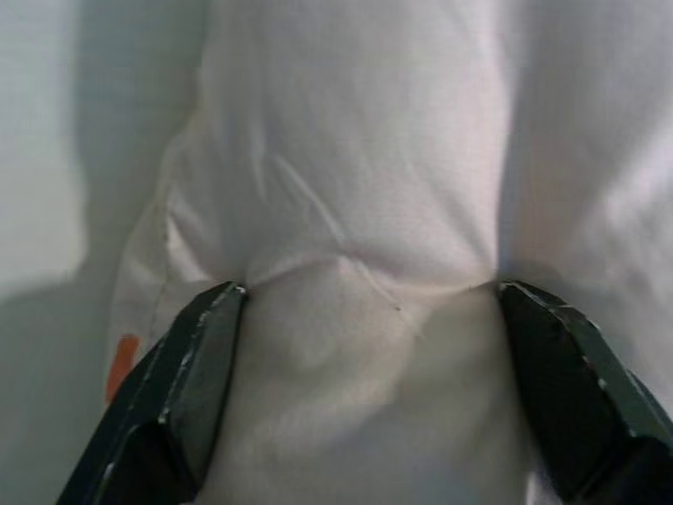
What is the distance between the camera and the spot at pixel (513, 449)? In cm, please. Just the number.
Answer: 8.6
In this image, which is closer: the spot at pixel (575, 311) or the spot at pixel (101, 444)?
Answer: spot at pixel (101, 444)
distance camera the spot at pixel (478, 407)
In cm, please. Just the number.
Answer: 8.8
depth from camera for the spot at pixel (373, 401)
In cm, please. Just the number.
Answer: 8.7
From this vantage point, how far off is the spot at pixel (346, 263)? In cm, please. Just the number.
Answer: 9.2
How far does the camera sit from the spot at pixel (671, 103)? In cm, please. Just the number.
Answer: 7.8
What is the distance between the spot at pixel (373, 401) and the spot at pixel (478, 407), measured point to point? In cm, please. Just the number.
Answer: 2.2
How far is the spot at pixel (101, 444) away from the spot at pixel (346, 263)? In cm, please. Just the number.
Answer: 5.4
